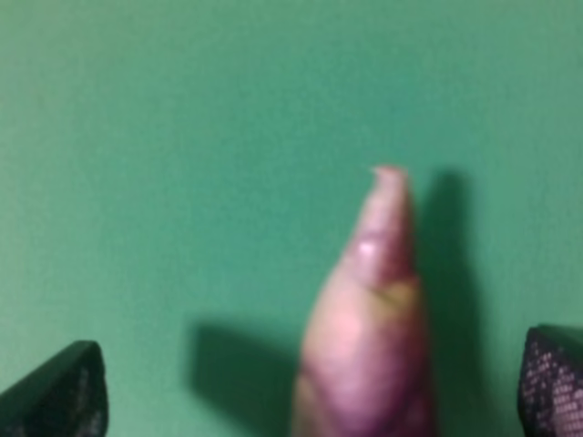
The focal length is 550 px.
Find the distance between the spot at column 519, row 224 and the camera.
A. 2.3 inches
B. 0.6 inches
C. 1.2 inches
D. 4.3 inches
=> D.
What's the distance from my viewpoint to the eggplant at column 369, row 328?
A. 8.3 inches
B. 2.1 inches
C. 4.2 inches
D. 16.4 inches
=> C.
Tell me the distance from the viewpoint to the spot at column 452, row 251.
A. 7.5 inches
B. 12.8 inches
C. 4.4 inches
D. 21.7 inches
=> C.
